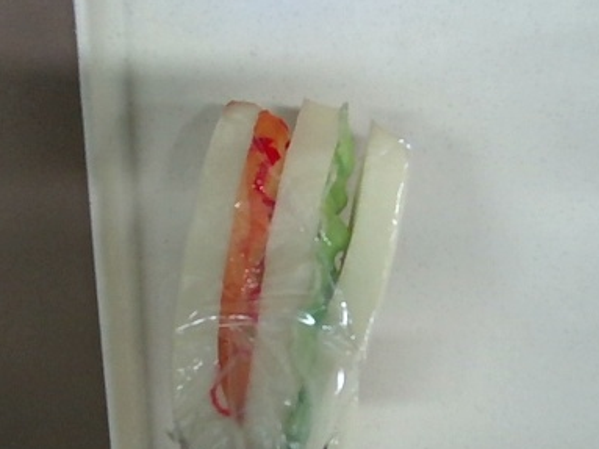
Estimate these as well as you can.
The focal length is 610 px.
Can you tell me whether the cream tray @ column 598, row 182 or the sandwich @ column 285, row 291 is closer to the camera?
sandwich
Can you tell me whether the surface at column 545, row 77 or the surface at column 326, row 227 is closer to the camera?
surface at column 326, row 227
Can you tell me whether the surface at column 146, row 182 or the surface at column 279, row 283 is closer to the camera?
surface at column 279, row 283
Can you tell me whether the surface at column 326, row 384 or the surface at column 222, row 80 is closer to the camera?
surface at column 326, row 384
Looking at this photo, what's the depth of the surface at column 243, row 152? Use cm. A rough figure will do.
16
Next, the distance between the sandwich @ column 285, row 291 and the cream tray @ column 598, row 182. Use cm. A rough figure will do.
13
